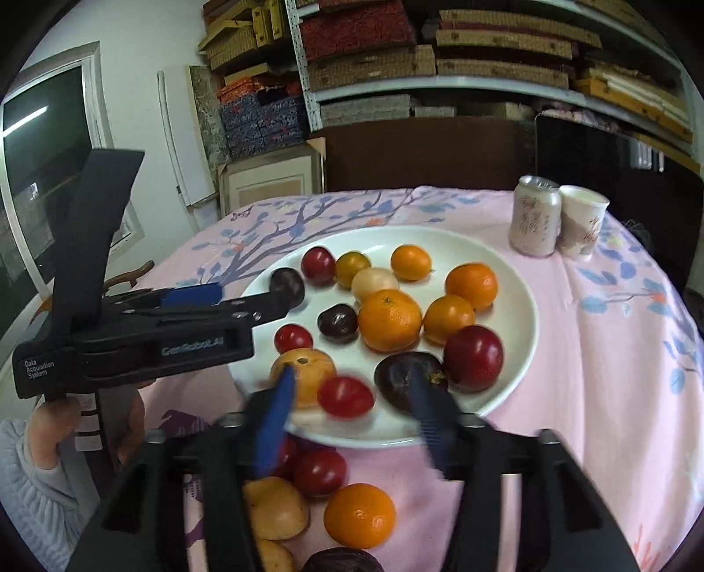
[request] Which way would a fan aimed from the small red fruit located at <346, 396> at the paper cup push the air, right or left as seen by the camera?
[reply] Right
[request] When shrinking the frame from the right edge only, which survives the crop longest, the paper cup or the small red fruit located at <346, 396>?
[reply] The small red fruit
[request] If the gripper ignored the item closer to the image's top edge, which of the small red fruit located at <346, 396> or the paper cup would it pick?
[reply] The small red fruit
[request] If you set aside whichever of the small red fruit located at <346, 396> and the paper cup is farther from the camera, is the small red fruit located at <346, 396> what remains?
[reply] Yes
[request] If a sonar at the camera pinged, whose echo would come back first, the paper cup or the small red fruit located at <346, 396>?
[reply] The small red fruit
